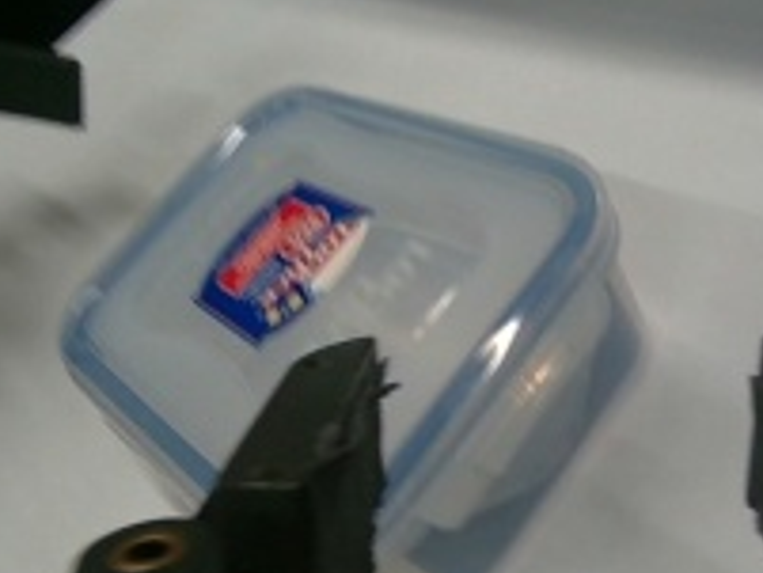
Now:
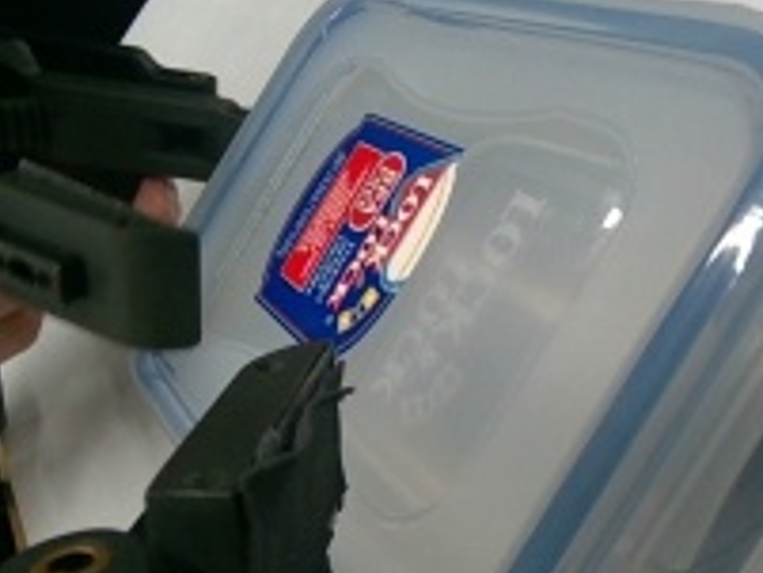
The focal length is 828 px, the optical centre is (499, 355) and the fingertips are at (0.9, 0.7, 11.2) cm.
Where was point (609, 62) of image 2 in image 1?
[472, 164]
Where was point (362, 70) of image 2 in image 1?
[295, 149]
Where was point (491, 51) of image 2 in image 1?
[395, 151]
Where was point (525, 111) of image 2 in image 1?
[415, 188]
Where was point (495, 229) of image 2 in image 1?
[394, 264]
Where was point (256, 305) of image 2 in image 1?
[195, 305]
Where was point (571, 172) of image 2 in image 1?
[446, 234]
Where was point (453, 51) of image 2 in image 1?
[366, 146]
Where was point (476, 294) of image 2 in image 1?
[378, 303]
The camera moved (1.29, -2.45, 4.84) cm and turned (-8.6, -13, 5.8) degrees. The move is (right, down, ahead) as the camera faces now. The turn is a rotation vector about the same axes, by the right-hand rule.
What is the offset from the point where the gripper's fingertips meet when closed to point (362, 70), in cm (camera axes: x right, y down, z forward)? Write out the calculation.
In image 1: (295, 149)
Lens distortion: small
Without the rotation = (295, 149) rotated by (8.6, 13, -5.8) degrees = (456, 33)
Disparity in x = 456 - 362 = 94 px
Pixels from centre = 456 - 499 = -43 px
Depth = (focal length * move right - pixels from centre * move ahead) / disparity = (828 * 1.29 - (-43) * 4.84) / 94 = (1068.12 - (-208.12)) / 94 = 1276.24 / 94 = 13.6 cm
Right of the camera = (x - centre x) * depth / focal length = (362 - 499) * 13.6 / 828 = -2.3 cm
Down from the camera = (y - centre y) * depth / focal length = (70 - 355) * 13.6 / 828 = -4.7 cm
Offset = (right, down, depth) - fingertips = (-2.3, -4.7, 13.6) - (0.9, 0.7, 11.2) = (-3.2, -5.4, 2.4) cm
Would closing now pinch that exact spot? no
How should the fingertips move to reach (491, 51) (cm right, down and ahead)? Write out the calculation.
In image 1: (395, 151)
Lens distortion: small
Without the rotation = (395, 151) rotated by (8.6, 13, -5.8) degrees = (556, 17)
Disparity in x = 556 - 491 = 65 px
Pixels from centre = 556 - 499 = 57 px
Depth = (focal length * move right - pixels from centre * move ahead) / disparity = (828 * 1.29 - 57 * 4.84) / 65 = (1068.12 - 275.88) / 65 = 792.24 / 65 = 12.2 cm
Right of the camera = (x - centre x) * depth / focal length = (491 - 499) * 12.2 / 828 = -0.1 cm
Down from the camera = (y - centre y) * depth / focal length = (51 - 355) * 12.2 / 828 = -4.5 cm
Offset = (right, down, depth) - fingertips = (-0.1, -4.5, 12.2) - (0.9, 0.7, 11.2) = (-1.0, -5.2, 1.0) cm
Would closing now pinch that exact spot? no
